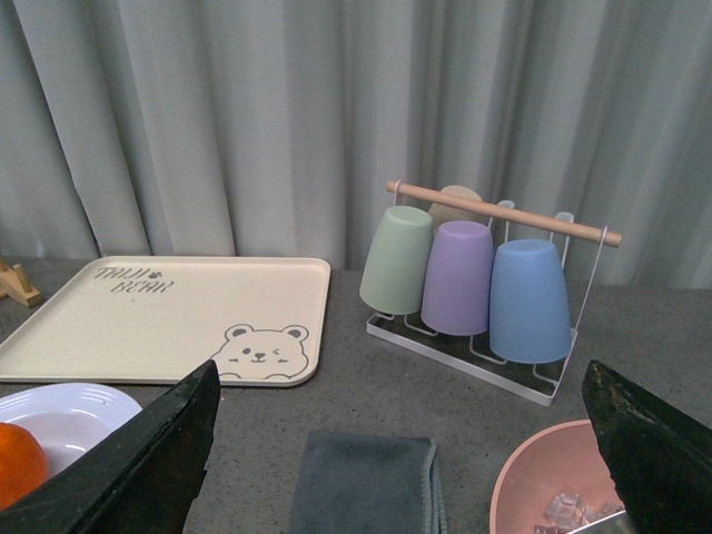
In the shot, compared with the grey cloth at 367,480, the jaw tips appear higher.
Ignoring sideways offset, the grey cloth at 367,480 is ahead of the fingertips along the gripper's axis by 0.161 metres.
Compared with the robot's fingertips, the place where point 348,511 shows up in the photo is lower.
